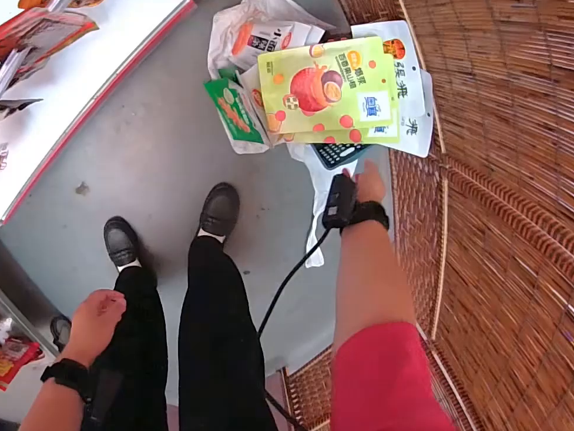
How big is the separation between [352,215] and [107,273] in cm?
83.7

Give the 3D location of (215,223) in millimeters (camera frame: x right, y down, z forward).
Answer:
(-178, 21, 886)

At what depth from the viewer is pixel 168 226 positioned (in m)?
0.922

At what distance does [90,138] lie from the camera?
0.766 metres

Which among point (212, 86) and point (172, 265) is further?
point (172, 265)

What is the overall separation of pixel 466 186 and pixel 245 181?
0.550 m

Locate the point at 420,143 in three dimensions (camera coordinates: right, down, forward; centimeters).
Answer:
(26.1, -13.1, 65.2)

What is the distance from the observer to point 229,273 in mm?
843

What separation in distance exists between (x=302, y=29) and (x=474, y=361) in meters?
0.741

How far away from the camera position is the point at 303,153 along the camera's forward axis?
0.885 m

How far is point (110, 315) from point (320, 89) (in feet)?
1.614

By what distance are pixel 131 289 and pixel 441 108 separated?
0.792 metres

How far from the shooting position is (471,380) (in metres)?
0.674

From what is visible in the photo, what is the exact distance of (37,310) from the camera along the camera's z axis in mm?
956

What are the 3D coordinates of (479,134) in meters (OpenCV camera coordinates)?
(0.302, -0.115, 0.488)

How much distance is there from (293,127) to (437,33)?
0.313 metres

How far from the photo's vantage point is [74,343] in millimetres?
367

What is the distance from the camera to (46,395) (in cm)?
29.8

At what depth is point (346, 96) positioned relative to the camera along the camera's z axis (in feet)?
2.005
